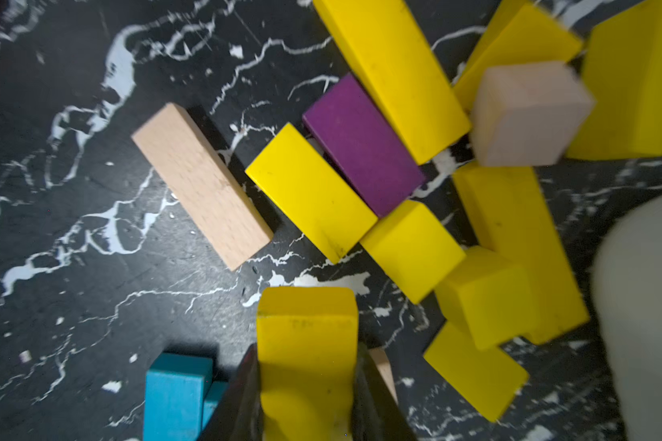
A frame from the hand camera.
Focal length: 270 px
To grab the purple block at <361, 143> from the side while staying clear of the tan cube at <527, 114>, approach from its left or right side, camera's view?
left
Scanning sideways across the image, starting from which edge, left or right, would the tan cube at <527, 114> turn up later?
left
